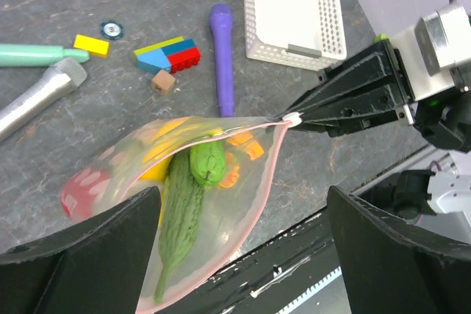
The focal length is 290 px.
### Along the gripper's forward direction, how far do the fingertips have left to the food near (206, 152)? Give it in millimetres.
About 124 millimetres.

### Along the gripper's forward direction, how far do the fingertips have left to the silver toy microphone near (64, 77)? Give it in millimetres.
About 289 millimetres.

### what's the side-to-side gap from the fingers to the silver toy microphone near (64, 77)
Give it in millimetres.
Left 277 millimetres.

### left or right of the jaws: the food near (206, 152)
Left.

